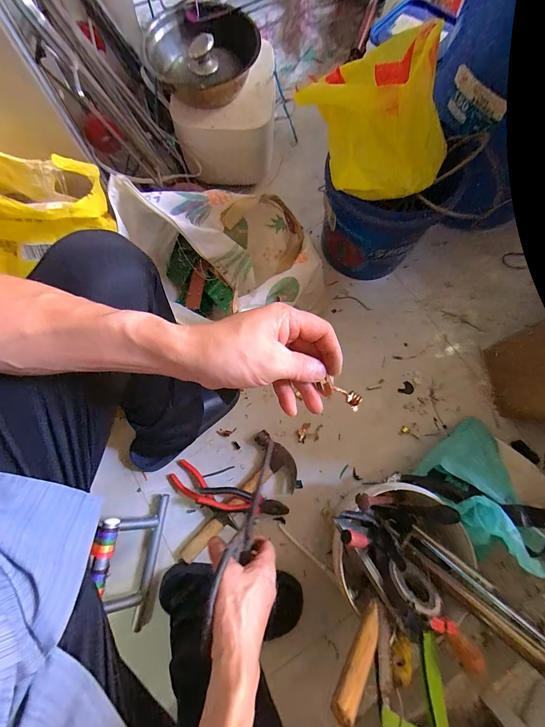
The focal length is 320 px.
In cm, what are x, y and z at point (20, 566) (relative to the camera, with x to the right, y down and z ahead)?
(-23.6, 19.0, 29.5)

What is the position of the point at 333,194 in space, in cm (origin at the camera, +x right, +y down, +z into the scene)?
(12.2, -33.9, 63.0)

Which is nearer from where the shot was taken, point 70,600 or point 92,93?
point 70,600

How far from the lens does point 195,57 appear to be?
2.233ft

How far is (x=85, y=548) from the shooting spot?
1.117 ft

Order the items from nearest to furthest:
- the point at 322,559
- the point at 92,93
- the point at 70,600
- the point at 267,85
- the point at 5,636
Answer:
the point at 5,636 < the point at 70,600 < the point at 92,93 < the point at 322,559 < the point at 267,85

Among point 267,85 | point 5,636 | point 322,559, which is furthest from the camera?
point 267,85

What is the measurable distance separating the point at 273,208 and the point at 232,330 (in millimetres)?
492

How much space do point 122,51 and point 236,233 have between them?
0.484 meters

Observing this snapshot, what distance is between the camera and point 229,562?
35.9cm

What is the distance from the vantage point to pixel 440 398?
749 millimetres

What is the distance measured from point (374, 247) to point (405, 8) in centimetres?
67.8

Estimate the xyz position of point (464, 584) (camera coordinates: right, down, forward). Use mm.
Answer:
(303, 348, 497)

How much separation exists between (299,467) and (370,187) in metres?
0.566

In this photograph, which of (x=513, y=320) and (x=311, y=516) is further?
(x=513, y=320)

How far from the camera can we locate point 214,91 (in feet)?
2.209

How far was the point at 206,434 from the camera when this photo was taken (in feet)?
2.378

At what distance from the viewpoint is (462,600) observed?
0.497 m

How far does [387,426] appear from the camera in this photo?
2.436 feet

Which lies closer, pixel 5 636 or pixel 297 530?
pixel 5 636

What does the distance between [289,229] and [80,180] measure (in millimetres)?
394

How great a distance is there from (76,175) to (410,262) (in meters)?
0.744

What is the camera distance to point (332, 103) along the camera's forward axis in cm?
50.1
